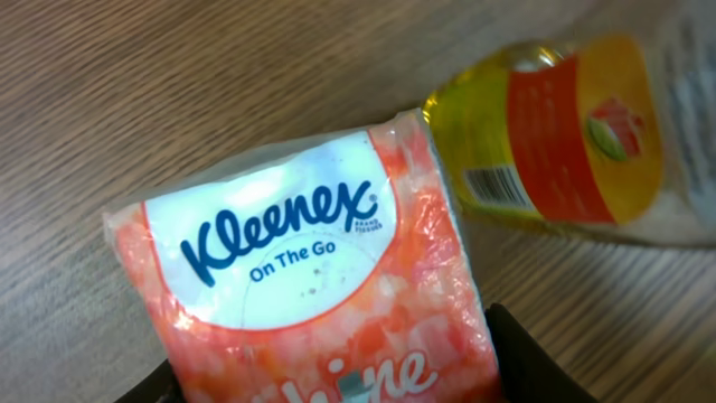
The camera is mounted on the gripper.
[request] What's the camera's distance to the surface at <363, 100> (cm)? Tell me briefly.
[reply] The surface at <363, 100> sits 17.0 cm from the camera.
[request] Out of the surface at <540, 334> and the surface at <347, 43>, which one is the farther away? Use a full sentence.
[reply] Given the surface at <540, 334> and the surface at <347, 43>, the farther one from the lens is the surface at <540, 334>.
[request] Of the surface at <244, 69> and the surface at <486, 290>, which lies nearer to the camera? Use a full sentence.
[reply] Comparing the surface at <244, 69> with the surface at <486, 290>, the nearer to the camera is the surface at <244, 69>.
[request] Tell me the distance between the camera and the surface at <71, 172>. I need it in cm. Use a full sentence.
[reply] The estimated depth of the surface at <71, 172> from the camera is 14.6 cm.
[request] Checking: how far is the surface at <566, 365> from my camera right now (cm)? Use a full sentence.
[reply] The estimated depth of the surface at <566, 365> from the camera is 20.5 cm.
